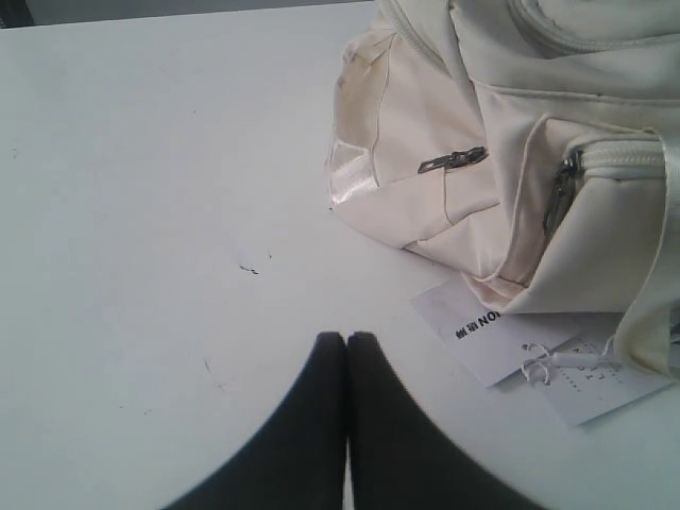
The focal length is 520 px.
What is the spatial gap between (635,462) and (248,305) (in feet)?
0.695

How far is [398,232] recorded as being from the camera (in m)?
0.321

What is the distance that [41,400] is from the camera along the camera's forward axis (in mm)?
269

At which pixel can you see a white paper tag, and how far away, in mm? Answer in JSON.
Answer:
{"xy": [531, 356], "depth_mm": 281}

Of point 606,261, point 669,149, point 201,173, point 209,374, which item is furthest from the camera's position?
point 201,173

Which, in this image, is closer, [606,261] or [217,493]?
[217,493]

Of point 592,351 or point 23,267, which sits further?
point 23,267

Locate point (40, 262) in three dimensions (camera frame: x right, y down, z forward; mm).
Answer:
(-196, 21, 348)

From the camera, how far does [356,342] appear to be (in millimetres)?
111

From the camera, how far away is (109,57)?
0.582 metres

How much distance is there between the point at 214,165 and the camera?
428mm

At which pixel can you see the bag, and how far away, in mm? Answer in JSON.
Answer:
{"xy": [510, 139], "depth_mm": 209}

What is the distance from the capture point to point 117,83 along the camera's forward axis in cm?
53.7

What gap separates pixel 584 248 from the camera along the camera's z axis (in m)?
0.209

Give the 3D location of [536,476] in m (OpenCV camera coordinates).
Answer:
(0.088, 0.109, 0.234)

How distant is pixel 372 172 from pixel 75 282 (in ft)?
0.664

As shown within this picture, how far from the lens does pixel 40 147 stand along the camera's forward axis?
1.496 feet

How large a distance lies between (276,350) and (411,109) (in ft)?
0.591

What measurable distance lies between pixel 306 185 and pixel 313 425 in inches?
13.09
